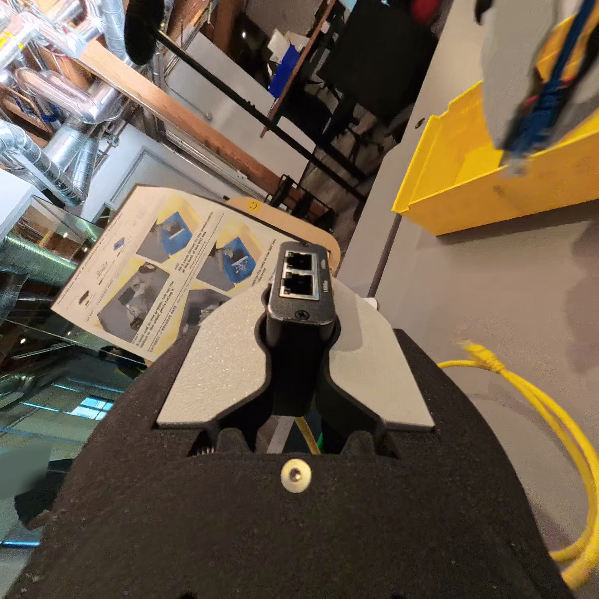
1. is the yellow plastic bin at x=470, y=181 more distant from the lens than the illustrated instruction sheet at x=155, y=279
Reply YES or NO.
NO.
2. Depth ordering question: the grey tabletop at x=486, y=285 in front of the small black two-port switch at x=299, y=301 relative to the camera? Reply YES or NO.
NO.
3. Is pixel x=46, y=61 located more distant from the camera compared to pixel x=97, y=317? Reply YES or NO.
YES.
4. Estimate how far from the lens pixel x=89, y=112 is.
Approx. 2.394 meters.
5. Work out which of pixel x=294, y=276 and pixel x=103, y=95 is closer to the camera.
Pixel x=294, y=276.
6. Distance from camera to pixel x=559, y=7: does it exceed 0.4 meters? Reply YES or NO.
YES.
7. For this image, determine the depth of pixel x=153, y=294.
Approx. 0.409 meters.
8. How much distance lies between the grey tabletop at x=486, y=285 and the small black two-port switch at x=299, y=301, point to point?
Approx. 0.364 meters.
